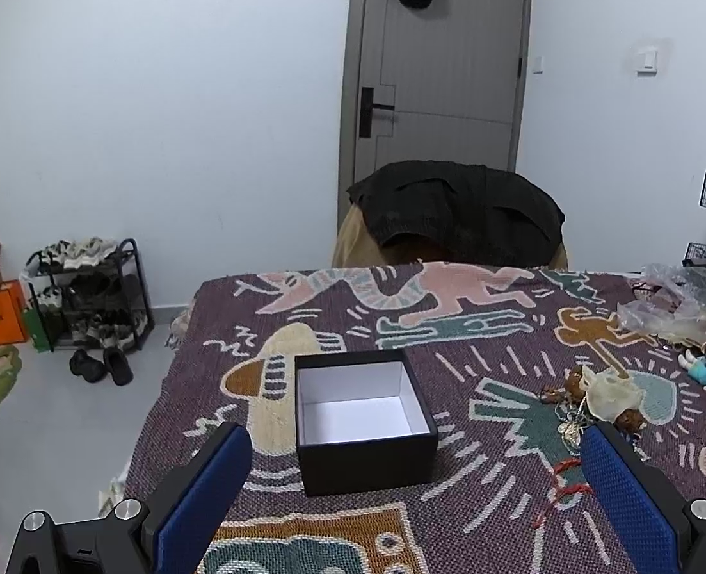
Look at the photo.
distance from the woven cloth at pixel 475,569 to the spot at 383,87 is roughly 177.9 cm
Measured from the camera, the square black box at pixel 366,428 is 34.7 cm away.
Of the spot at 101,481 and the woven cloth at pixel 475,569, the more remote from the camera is the spot at 101,481.
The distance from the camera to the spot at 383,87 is 161.4 cm.
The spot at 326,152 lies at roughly 172.9 cm from the camera.
